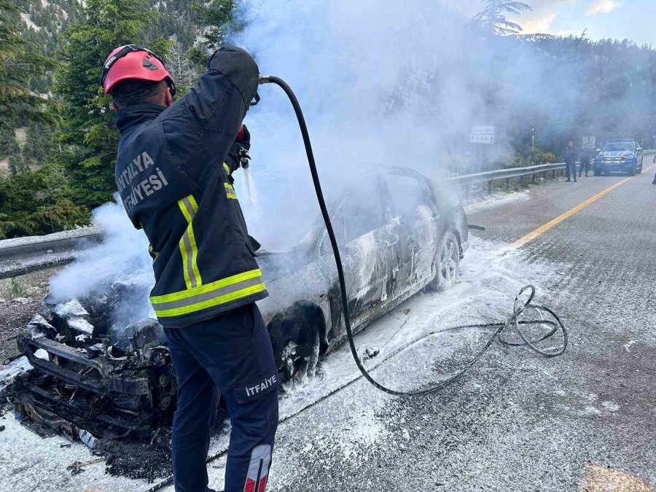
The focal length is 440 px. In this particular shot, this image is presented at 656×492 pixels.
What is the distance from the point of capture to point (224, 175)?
1.73m

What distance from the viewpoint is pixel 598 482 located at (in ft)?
7.50

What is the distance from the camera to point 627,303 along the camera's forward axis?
474 cm

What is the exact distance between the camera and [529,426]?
2.74 metres

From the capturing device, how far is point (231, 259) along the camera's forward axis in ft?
5.49

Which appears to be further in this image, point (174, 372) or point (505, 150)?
point (505, 150)

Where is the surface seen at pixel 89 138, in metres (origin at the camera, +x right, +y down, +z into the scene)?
(-6.49, -2.91, 12.02)

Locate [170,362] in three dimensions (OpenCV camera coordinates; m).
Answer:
(-0.88, 0.65, 2.47)

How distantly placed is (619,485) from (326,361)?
202 centimetres

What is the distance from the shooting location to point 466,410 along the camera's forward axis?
293cm

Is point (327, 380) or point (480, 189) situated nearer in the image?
point (327, 380)

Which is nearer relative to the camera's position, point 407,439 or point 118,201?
point 407,439

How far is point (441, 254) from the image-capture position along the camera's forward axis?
4.98 m

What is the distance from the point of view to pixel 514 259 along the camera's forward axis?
6.36 metres

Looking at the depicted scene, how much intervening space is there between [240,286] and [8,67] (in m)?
10.00

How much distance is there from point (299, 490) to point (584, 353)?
2691mm

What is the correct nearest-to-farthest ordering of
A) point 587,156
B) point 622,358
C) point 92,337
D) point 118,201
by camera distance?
1. point 92,337
2. point 622,358
3. point 118,201
4. point 587,156

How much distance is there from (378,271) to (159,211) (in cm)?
246

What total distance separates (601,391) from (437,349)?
1.20 m

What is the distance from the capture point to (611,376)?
10.9ft

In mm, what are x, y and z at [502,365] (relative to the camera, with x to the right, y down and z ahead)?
(1387, 950, 3516)

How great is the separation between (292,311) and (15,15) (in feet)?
32.4

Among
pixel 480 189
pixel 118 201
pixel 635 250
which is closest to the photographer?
pixel 118 201
